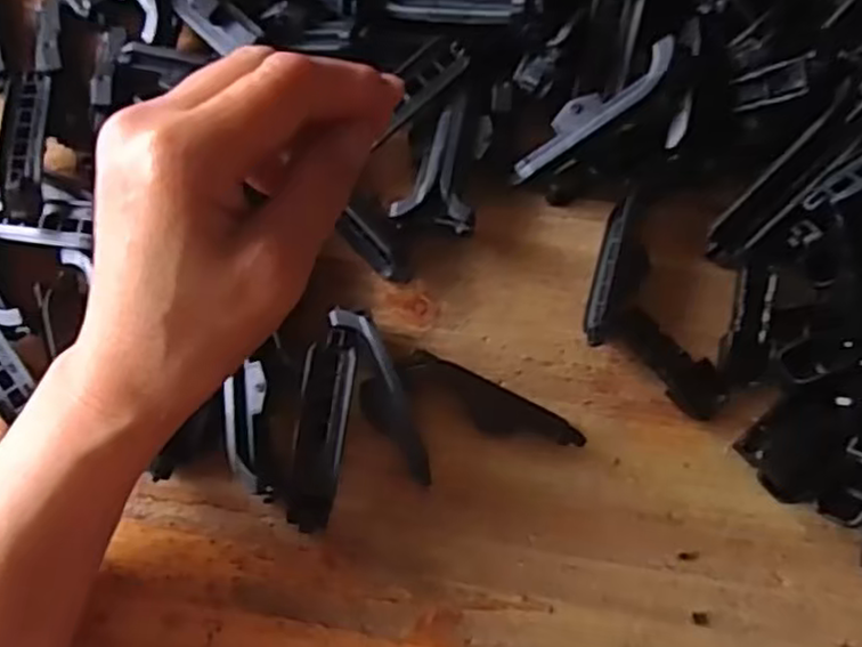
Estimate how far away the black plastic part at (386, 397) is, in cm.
29.5
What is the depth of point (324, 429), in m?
0.288
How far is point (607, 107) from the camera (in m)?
0.299
